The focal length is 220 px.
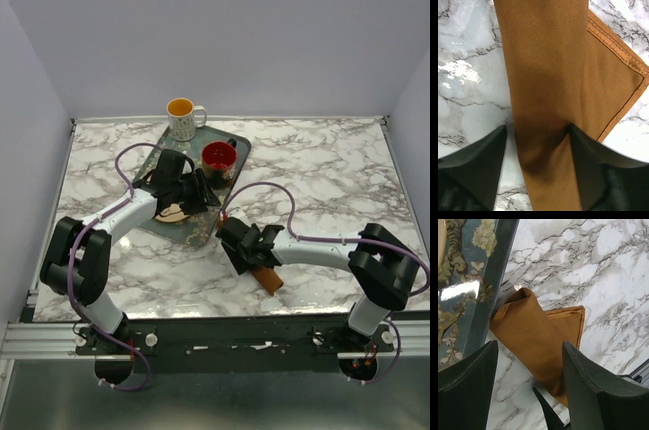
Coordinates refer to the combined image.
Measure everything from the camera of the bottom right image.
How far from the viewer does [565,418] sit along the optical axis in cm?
41.6

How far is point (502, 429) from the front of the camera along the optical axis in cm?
30.5

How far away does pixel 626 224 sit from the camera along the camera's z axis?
0.343 meters

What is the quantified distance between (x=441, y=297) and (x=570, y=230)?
174 millimetres

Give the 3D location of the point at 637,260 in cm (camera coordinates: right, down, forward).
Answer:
(17.4, -11.9, 40.2)

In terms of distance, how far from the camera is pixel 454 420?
7.4cm

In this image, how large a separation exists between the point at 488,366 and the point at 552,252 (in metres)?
0.181

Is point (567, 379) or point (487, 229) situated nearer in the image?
point (567, 379)

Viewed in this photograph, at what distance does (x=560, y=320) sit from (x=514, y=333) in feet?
0.301

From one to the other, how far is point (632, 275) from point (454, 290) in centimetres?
33.6

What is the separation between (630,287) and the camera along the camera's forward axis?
1.368 feet

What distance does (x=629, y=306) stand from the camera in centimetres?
44.2

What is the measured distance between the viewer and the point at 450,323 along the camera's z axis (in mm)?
199

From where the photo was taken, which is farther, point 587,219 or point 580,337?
point 580,337

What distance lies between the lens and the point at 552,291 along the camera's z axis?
28.2cm

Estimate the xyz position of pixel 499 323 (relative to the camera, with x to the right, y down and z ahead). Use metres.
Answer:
(-0.044, -0.001, 0.218)

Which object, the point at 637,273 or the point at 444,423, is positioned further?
the point at 637,273
